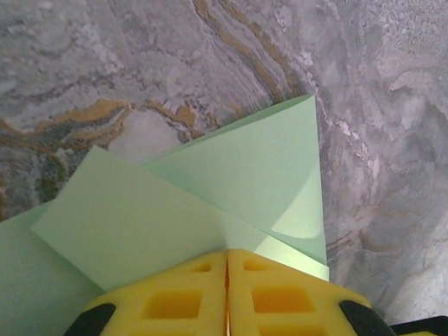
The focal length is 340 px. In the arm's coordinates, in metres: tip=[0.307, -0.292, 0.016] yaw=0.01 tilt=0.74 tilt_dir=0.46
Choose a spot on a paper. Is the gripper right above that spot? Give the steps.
Paper: pixel (232, 166)
Going straight down, the gripper lands at: (220, 265)
Error right in the picture: about 0.002 m
Error up in the picture: about 0.029 m
Picture right, in the arm's axes = (cos(yaw), sin(yaw)) = (cos(0.01), sin(0.01)) = (1.000, 0.010)
Picture up, in the arm's axes = (-sin(yaw), cos(yaw)) = (-0.010, 1.000)
Move = error right * picture right + error up * picture up = 0.002 * (1.000, 0.010) + 0.029 * (-0.010, 1.000) = (0.002, 0.029) m
Target = tip + move = (0.307, -0.292) + (0.002, 0.029) = (0.309, -0.263) m
Length of the move = sqrt(0.002^2 + 0.029^2) = 0.029 m
Lined up (within 0.02 m)? 0.029 >= 0.02, so no
